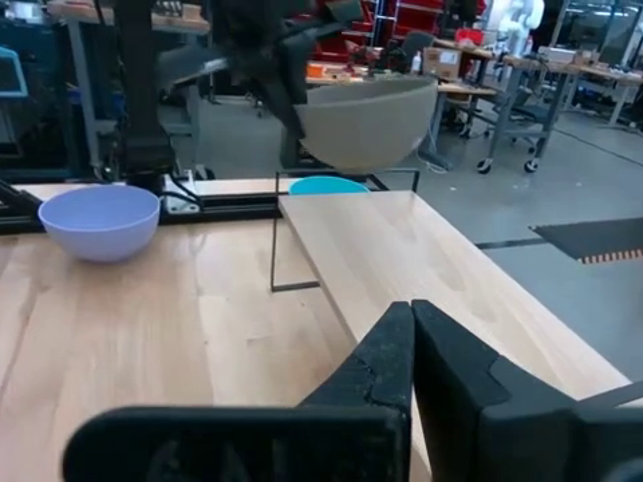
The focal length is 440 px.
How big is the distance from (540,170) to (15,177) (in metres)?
4.00

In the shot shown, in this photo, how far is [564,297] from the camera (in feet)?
7.11

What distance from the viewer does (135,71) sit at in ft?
2.06

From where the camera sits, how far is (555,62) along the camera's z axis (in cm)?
334.3

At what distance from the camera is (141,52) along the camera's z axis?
61.8 centimetres

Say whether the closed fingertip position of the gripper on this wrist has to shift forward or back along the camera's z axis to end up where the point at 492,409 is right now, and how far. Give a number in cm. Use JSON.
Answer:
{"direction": "back", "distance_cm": 5.2}

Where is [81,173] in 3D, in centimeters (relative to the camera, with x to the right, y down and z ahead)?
(-137.3, -38.9, 263.4)

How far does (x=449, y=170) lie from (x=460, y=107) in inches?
28.05

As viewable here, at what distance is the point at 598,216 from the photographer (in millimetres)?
3134

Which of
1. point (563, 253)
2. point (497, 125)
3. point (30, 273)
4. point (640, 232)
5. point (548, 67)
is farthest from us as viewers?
point (497, 125)

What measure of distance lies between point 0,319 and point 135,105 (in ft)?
1.07

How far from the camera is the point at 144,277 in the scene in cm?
62.7

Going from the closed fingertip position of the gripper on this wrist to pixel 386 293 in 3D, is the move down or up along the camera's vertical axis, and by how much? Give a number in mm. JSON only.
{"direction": "down", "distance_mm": 29}

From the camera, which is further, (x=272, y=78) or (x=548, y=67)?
(x=548, y=67)

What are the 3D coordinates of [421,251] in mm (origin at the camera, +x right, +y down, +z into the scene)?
(110, 11, 469)

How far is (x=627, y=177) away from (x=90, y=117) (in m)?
4.59

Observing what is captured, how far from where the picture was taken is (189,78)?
36.8 centimetres

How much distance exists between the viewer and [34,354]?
49.4 centimetres

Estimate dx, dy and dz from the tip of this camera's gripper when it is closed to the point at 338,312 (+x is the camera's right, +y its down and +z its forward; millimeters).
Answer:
(-6, 42, 268)

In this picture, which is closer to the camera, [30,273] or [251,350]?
[251,350]

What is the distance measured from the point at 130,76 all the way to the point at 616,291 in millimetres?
2562

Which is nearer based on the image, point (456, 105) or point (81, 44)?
point (81, 44)

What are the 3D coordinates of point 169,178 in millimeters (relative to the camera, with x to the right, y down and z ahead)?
(-263, -109, 788)

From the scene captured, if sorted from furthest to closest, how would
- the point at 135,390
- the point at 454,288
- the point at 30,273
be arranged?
1. the point at 30,273
2. the point at 135,390
3. the point at 454,288

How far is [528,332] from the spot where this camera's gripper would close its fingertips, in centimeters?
30.5

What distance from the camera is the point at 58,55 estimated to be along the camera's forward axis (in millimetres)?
2270

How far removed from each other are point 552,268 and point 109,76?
2788 millimetres
